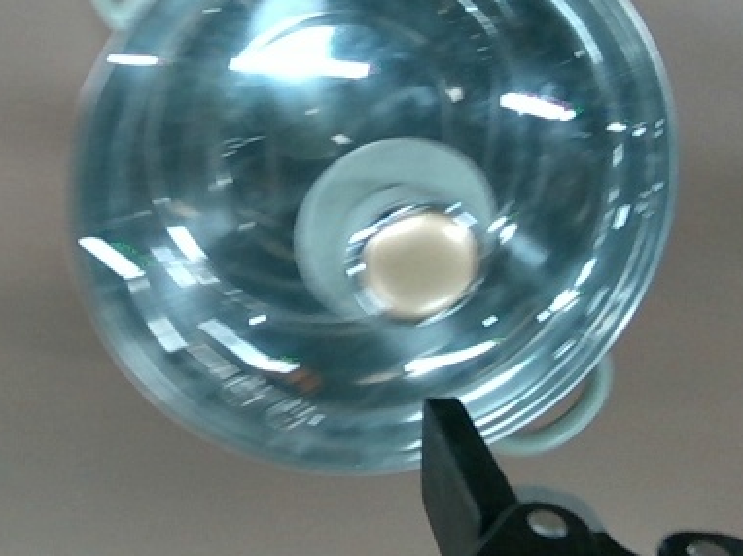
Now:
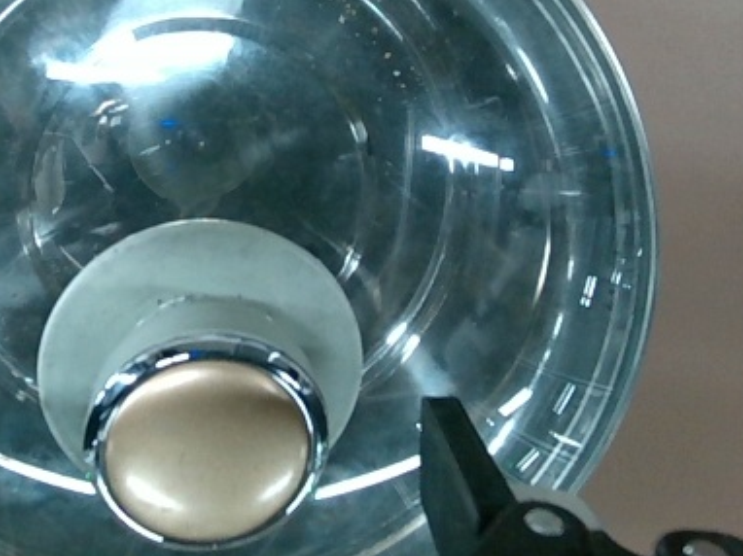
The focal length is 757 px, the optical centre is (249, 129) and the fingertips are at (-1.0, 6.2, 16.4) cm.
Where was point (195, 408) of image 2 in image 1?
[413, 238]
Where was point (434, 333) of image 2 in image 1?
[521, 229]
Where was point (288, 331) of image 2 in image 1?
[455, 199]
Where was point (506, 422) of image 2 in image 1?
[569, 292]
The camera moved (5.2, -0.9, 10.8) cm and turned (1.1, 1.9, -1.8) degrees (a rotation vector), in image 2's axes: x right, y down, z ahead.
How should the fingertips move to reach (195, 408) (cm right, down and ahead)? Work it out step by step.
Same point in image 1: (413, 238)
Lens distortion: small
Without the rotation = (413, 238) rotated by (-1.1, -1.9, 1.8) degrees = (384, 257)
Disparity in x = 384 - 195 = 189 px
Pixels from centre = 384 - 249 = 135 px
Depth = (focal length * move right - pixels from centre * move ahead) / disparity = (757 * 5.2 - 135 * 10.8) / 189 = (3936.4 - 1458) / 189 = 2478.4 / 189 = 13.1 cm
Right of the camera = (x - centre x) * depth / focal length = (195 - 249) * 13.1 / 757 = -0.9 cm
Down from the camera = (y - centre y) * depth / focal length = (408 - 129) * 13.1 / 757 = 4.8 cm
From the fingertips = (right, down, depth) - fingertips = (-0.9, 4.8, 13.1) - (-1.0, 6.2, 16.4) = (0.1, -1.4, -3.3) cm
Between the fingers? maybe
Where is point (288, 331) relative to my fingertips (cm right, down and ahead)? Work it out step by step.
Same point in image 1: (455, 199)
Lens distortion: small
Without the rotation = (455, 199) rotated by (-1.1, -1.9, 1.8) degrees = (426, 219)
Disparity in x = 426 - 288 = 138 px
Pixels from centre = 426 - 249 = 177 px
Depth = (focal length * move right - pixels from centre * move ahead) / disparity = (757 * 5.2 - 177 * 10.8) / 138 = (3936.4 - 1911.6) / 138 = 2024.8 / 138 = 14.7 cm
Right of the camera = (x - centre x) * depth / focal length = (288 - 249) * 14.7 / 757 = 0.8 cm
Down from the camera = (y - centre y) * depth / focal length = (331 - 129) * 14.7 / 757 = 3.9 cm
From the fingertips = (right, down, depth) - fingertips = (0.8, 3.9, 14.7) - (-1.0, 6.2, 16.4) = (1.8, -2.3, -1.7) cm
Between the fingers? no
